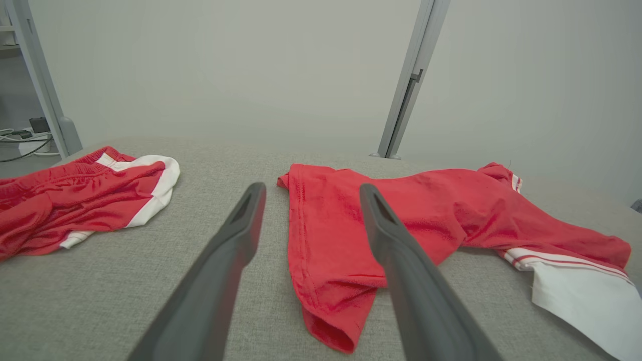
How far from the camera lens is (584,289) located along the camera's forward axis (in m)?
0.23

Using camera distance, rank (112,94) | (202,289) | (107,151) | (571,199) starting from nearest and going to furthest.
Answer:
(202,289) → (107,151) → (571,199) → (112,94)

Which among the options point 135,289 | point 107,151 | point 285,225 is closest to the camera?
point 135,289

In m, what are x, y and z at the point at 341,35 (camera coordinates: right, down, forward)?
(0.055, -0.348, 0.606)

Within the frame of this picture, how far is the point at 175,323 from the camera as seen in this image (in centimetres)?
5.3

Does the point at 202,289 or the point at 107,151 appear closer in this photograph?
the point at 202,289

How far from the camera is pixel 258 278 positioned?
0.21 meters

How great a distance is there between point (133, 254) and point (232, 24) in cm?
58.4

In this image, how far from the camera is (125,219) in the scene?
0.773ft

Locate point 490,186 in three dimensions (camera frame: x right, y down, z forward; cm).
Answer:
(20.7, 1.5, 29.3)

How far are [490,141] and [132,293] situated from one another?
2.988 feet

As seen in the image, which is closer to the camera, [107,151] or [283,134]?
[107,151]

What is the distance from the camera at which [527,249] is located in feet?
0.85

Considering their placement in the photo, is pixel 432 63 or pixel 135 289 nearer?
pixel 135 289

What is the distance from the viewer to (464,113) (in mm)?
711

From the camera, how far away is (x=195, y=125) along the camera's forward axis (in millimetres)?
731

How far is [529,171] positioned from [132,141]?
3.660 feet

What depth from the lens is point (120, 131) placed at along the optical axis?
2.427 ft

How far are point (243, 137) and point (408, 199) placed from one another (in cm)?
59.0

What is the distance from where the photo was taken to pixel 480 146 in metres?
0.77

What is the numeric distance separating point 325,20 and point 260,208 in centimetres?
63.4

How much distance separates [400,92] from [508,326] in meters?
0.60

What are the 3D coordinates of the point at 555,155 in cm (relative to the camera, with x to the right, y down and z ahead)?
(77.9, -6.3, 77.8)
